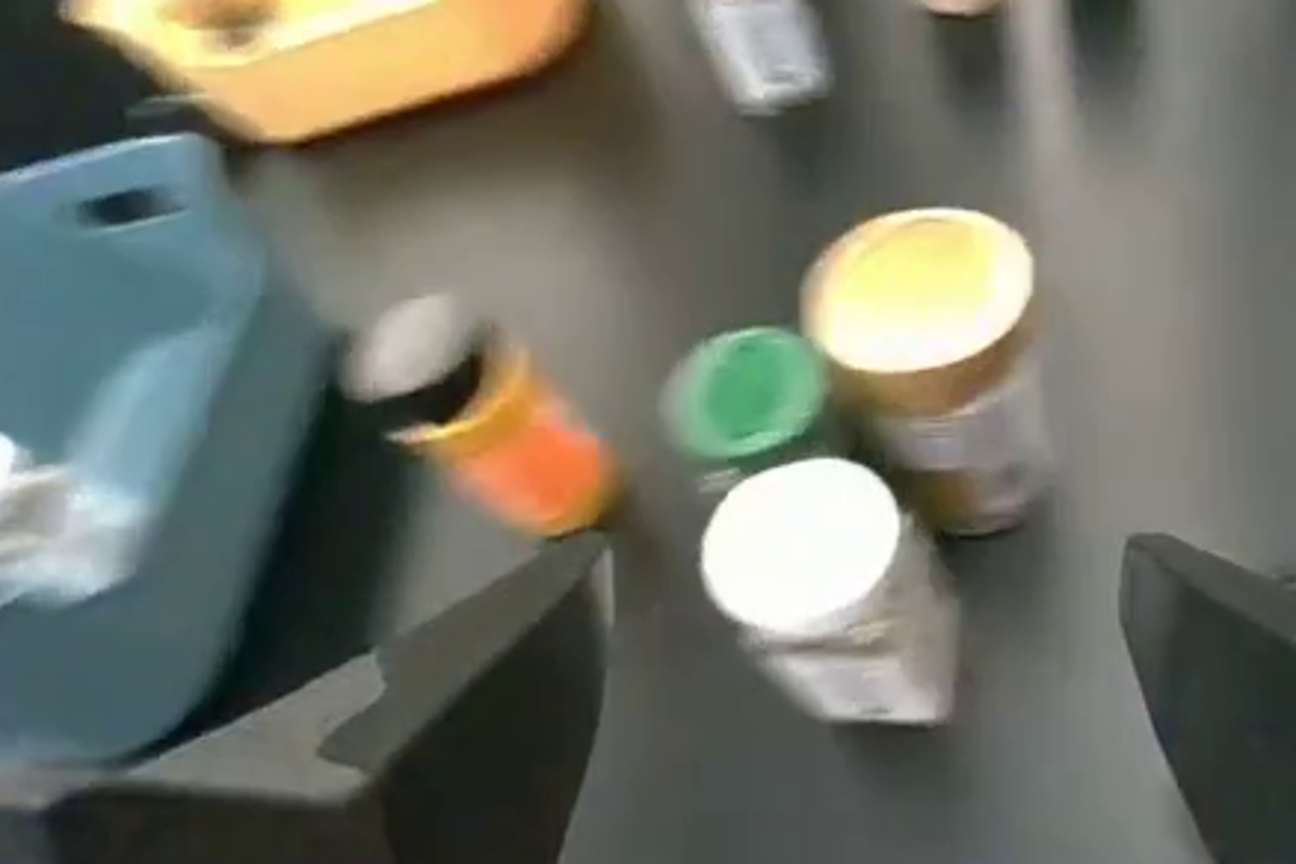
Query: gripper aperture needed for the tan-lidded jar at <915, 294>? A rough figure will do.
Result: 58 millimeters.
Query: depth from camera for the green-lidded jar at <747, 395>
A rough figure will do.
Result: 276 millimeters.
Query: how wide would u say the green-lidded jar at <747, 395> is
A rough figure will do.
Result: 47 millimeters.
